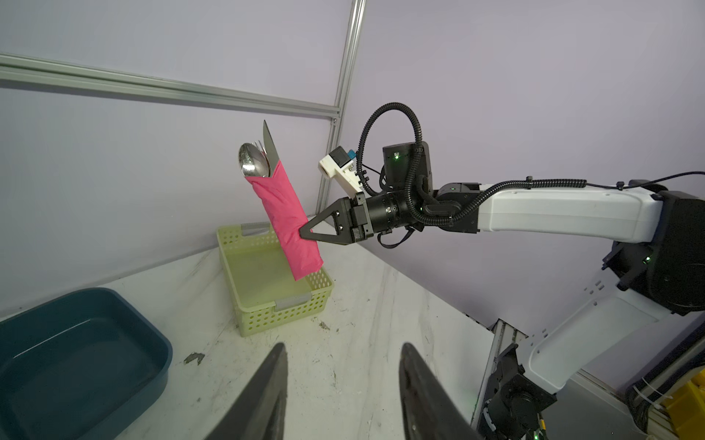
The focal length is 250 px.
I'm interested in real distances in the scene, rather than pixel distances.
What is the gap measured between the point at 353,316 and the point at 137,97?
2.065 feet

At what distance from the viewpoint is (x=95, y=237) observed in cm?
51.7

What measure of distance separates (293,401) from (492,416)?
36.3cm

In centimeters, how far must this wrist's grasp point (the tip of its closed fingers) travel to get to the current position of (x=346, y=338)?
50.7

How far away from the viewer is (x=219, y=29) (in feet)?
1.724

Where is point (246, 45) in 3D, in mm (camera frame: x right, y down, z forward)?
(-232, -376, 579)

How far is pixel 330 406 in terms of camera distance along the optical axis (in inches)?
17.03

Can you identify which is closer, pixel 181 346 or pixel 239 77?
pixel 181 346

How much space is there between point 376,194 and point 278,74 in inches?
18.73

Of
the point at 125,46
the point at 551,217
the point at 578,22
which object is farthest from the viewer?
the point at 578,22

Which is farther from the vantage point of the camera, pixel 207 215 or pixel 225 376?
pixel 207 215

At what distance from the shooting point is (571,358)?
35.0cm

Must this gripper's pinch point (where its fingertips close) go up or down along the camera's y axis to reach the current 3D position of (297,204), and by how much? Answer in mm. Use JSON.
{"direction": "up", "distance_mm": 69}

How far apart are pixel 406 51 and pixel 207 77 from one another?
53.3cm

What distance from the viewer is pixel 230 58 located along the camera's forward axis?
0.566 m

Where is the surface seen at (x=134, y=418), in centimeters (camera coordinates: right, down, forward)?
(-29.9, 26.8, 35.1)

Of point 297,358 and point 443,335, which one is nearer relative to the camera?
point 297,358

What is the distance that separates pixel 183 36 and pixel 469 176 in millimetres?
731

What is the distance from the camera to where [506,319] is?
0.724m

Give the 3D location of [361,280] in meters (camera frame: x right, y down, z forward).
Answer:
(0.048, 0.176, 0.737)

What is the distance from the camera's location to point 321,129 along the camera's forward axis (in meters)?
0.877

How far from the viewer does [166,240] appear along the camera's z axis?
2.078 ft

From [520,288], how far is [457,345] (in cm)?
24.6

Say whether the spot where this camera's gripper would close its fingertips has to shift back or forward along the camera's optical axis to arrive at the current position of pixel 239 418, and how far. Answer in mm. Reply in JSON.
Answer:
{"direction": "back", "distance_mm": 33}

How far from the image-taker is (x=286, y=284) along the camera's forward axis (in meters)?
0.647

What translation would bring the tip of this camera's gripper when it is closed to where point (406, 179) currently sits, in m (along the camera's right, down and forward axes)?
(0.094, -0.105, 0.285)

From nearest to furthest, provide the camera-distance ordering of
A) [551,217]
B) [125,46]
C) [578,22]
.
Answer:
[551,217] → [125,46] → [578,22]
